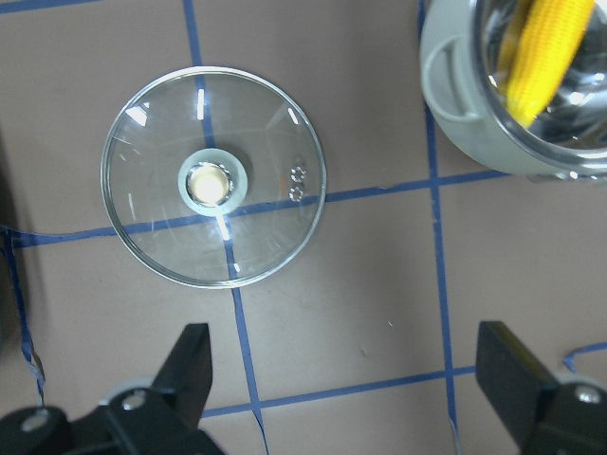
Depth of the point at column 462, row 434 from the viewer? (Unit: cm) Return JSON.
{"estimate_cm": 56.4}
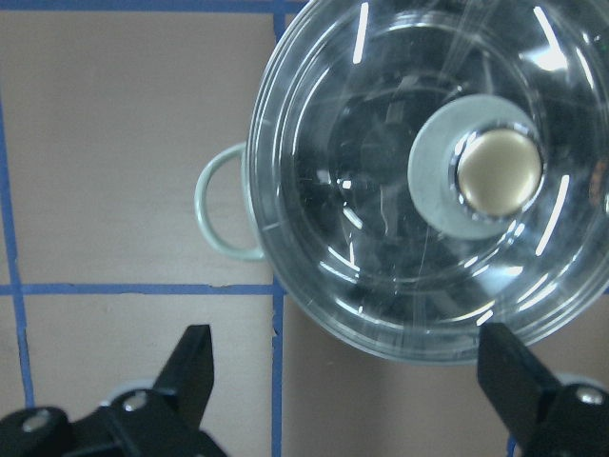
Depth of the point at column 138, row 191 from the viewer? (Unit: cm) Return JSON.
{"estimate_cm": 39.3}
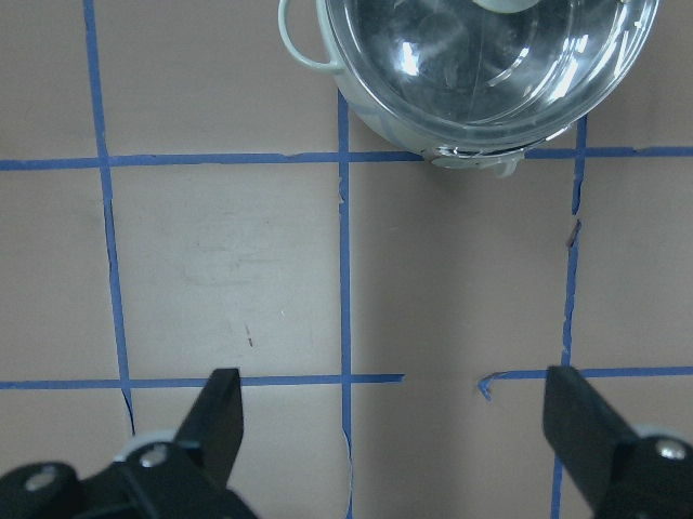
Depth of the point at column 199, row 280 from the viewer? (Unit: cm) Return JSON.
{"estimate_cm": 53.3}
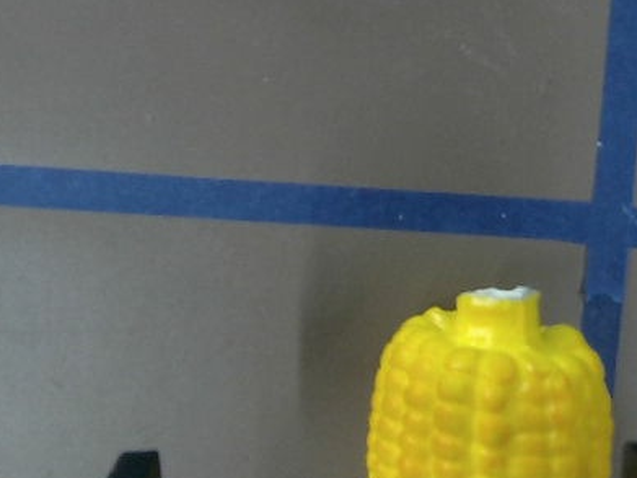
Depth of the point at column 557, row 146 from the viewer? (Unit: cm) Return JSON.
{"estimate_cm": 18.1}
